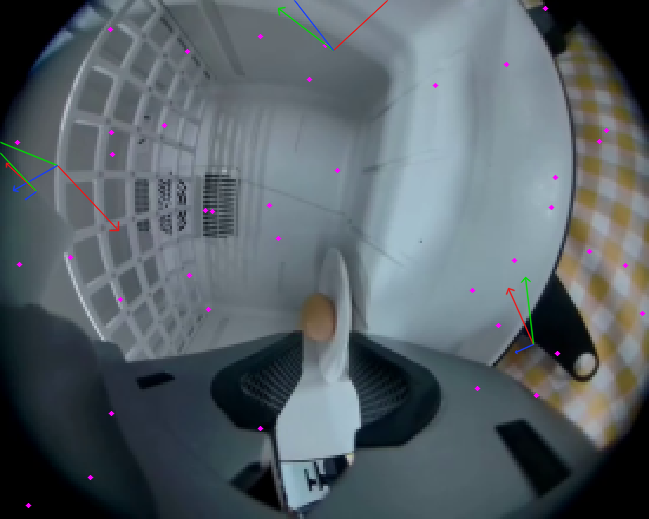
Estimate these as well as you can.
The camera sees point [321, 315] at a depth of 145 mm.
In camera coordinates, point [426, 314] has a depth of 68 mm.
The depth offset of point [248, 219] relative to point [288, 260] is -30 mm.
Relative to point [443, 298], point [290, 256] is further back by 164 mm.
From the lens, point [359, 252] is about 146 mm away.
